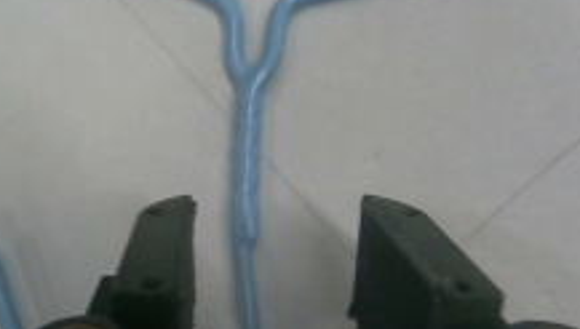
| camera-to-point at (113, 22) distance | 131 mm |
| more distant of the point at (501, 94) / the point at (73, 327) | the point at (501, 94) |
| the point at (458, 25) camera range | 133 mm |
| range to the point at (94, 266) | 121 mm |
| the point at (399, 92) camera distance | 130 mm |
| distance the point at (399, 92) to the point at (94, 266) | 75 mm |
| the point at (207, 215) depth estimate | 123 mm |
